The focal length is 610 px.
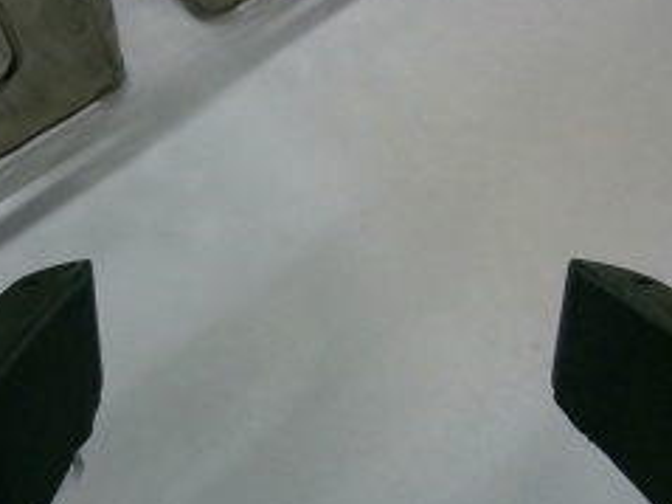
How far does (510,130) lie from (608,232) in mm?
47

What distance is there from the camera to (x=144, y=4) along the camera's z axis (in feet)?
0.712

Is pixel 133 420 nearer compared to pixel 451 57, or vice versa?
pixel 133 420

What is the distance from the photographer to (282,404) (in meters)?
0.171

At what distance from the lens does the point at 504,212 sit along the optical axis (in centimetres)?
20.7

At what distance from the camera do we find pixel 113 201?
7.33 inches

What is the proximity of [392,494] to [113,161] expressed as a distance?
0.131m

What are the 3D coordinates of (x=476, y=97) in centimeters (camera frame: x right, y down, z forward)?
(5.0, -5.5, 22.3)

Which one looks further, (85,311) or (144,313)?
(144,313)

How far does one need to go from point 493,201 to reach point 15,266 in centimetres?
15.2

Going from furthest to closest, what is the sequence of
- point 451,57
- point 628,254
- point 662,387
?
point 451,57, point 628,254, point 662,387

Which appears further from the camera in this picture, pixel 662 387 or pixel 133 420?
pixel 133 420

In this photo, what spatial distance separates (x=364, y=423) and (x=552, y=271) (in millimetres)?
79

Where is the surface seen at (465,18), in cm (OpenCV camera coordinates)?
(4.9, -8.9, 23.7)

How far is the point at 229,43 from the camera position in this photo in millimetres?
216

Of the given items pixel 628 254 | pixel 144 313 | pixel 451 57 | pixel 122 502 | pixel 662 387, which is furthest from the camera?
pixel 451 57

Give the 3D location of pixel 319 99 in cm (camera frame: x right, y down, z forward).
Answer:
(-0.6, -5.3, 21.3)

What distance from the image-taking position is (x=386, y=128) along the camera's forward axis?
0.697 feet

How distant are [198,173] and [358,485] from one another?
0.106 meters

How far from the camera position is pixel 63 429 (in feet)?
0.265

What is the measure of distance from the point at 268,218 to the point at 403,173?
4.8 centimetres

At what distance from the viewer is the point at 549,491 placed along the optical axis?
0.571 feet

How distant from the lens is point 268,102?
209 millimetres
